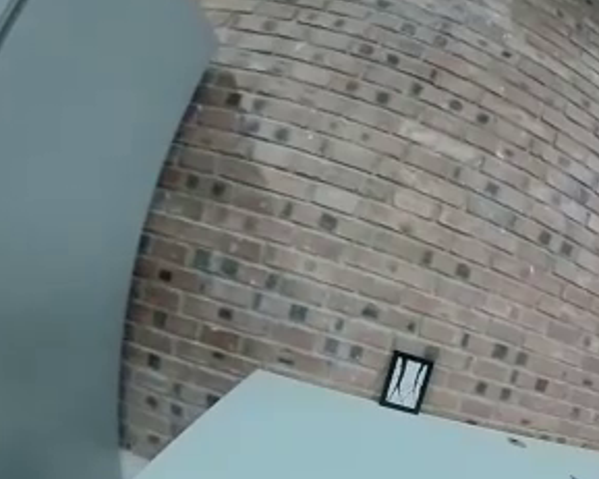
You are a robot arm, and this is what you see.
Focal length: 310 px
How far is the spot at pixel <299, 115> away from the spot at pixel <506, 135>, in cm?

55.4 cm.

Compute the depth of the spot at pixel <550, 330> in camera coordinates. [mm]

668 mm.

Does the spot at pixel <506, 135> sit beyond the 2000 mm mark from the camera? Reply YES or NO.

NO.

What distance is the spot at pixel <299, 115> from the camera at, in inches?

34.5 in.

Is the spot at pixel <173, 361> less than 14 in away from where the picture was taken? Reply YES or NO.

NO.

